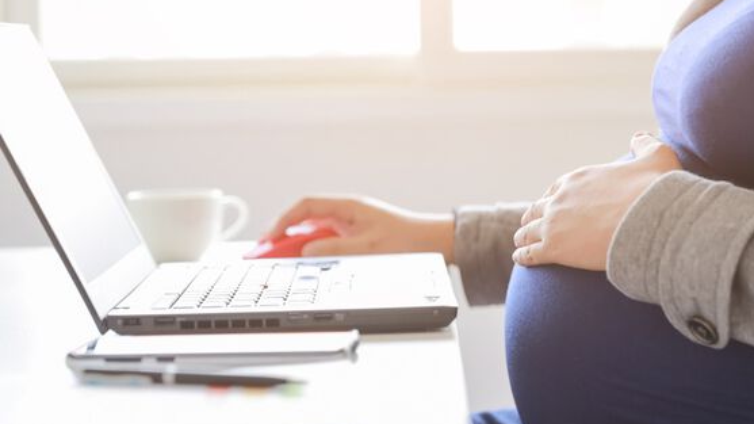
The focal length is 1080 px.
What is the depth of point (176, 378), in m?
0.616
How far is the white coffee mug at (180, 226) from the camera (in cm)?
117.1
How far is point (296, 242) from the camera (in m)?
1.136
